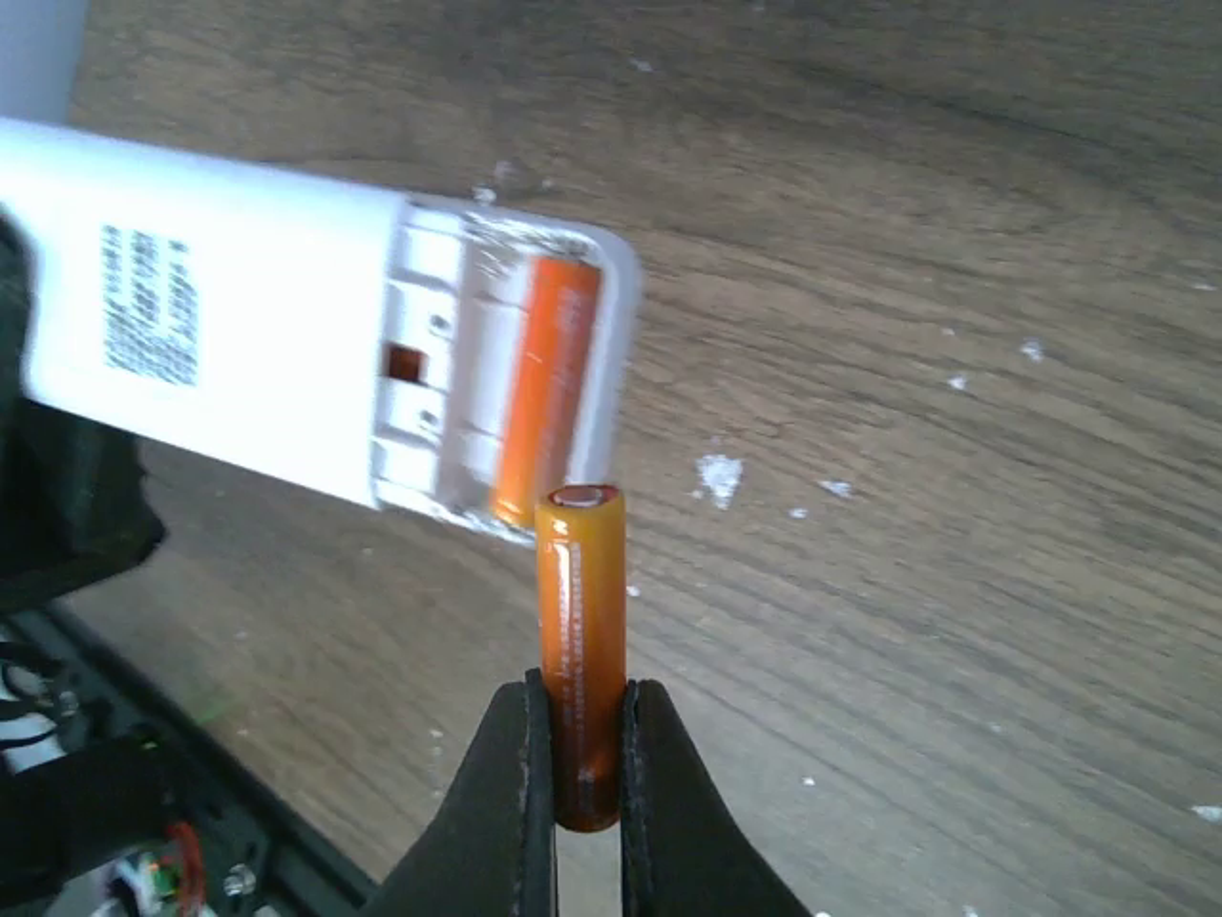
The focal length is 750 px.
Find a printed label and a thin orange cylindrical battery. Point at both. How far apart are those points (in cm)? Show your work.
Printed label: pixel (149, 295), depth ≈ 13.0 cm
Thin orange cylindrical battery: pixel (579, 520), depth ≈ 7.9 cm
Difference across the image ≈ 8.5 cm
Depth difference = 13.0 - 7.9 = 5.1 cm
Total distance = √(difference across the image² + depth difference²) = √(8.5² + 5.1²) = 9.9 cm
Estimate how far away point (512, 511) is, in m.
0.121
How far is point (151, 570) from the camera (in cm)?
44.4
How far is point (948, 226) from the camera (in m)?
0.244
